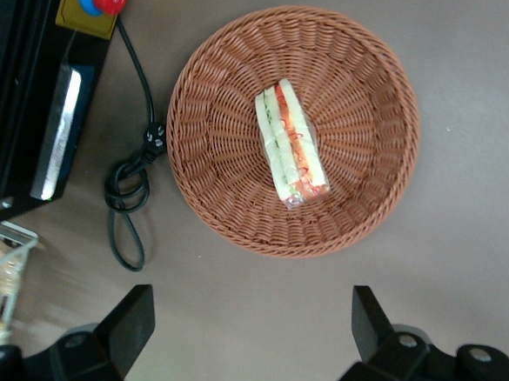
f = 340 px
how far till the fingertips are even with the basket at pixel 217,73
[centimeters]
Around 27.0 cm.
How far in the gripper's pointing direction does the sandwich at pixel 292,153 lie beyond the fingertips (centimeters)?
Around 19.4 cm.
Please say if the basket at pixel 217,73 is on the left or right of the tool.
Left.
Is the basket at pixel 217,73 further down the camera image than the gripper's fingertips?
No.
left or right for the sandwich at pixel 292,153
Right.
